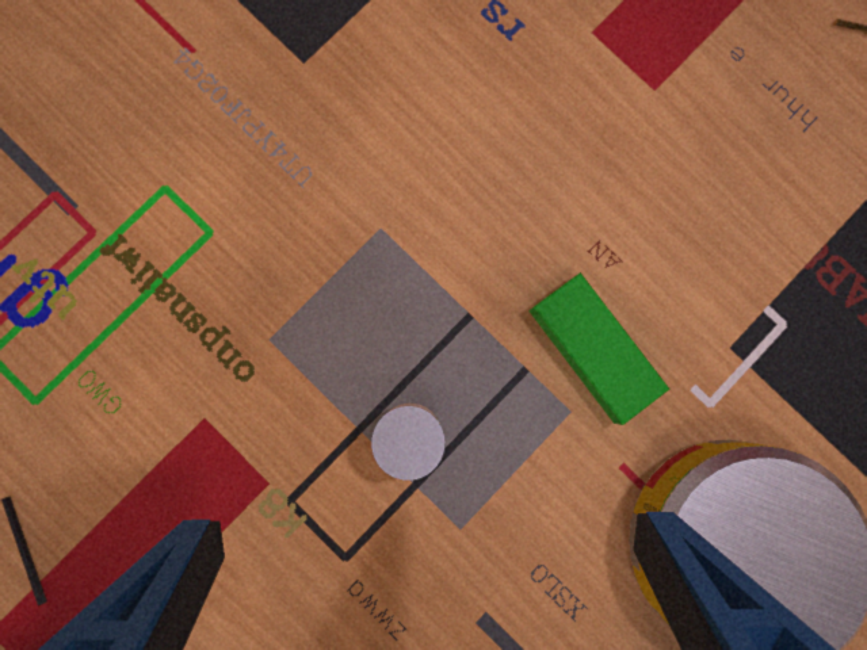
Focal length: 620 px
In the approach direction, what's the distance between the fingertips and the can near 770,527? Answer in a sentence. Moving straight along its axis, the tool tip reaches the level of the can near 770,527 after 9.6 centimetres.
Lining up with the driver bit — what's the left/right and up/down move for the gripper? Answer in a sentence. You point straight at the driver bit after moving 16.6 centimetres left and 9.5 centimetres down.
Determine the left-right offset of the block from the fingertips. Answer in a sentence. The side-to-side move that centers the gripper on the block is 7.1 centimetres right.
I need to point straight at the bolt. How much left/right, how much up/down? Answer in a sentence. The sideways and vertical offset from the gripper's axis to the bolt is 19.4 centimetres right and 11.3 centimetres up.
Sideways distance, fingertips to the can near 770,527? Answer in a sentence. Taken left-right from the claw, the can near 770,527 is located 12.7 centimetres right.
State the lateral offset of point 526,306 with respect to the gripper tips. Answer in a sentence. The arm's lateral step to align the jaws with point 526,306 is 4.4 centimetres right.
